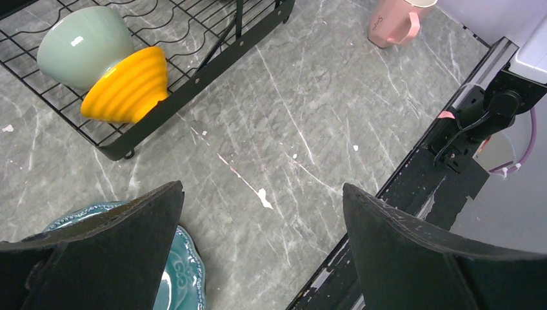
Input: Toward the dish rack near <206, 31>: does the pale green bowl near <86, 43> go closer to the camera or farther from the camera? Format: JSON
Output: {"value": "farther"}
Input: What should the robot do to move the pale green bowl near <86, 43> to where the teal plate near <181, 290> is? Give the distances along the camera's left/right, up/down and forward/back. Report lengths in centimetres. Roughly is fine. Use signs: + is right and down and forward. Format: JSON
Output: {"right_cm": 11, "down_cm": 28, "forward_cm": 0}
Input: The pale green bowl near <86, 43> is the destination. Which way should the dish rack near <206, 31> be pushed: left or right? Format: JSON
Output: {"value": "left"}
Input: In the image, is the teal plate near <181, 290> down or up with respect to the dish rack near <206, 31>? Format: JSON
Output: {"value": "down"}
